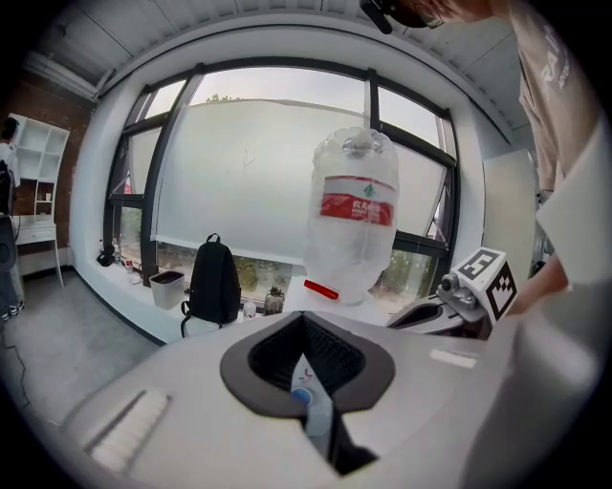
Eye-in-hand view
Roughly how far is the point at 183,145 from the point at 224,271 in the actual scene (centimetres)? Leave out the unit. 115.2
What's the camera depth reading for the point at 183,145 (centimetres)? Leave out the unit. 86.6
Figure out the depth difference between the point at 245,134 and the closer point at 224,271
Use centimetres. Leave out the unit. 12.5
How much distance separates the camera from the point at 333,268 (centimetres)? Leave out the unit. 33.1
Out of the point at 379,321 and the point at 218,221, which one is the farther away? point at 218,221
How far off is the point at 379,321 from the point at 245,134 (centimetres)? Leave out the unit. 132.5
Depth of the point at 349,238 from the viewer (centimetres)? Leave out the unit. 30.7
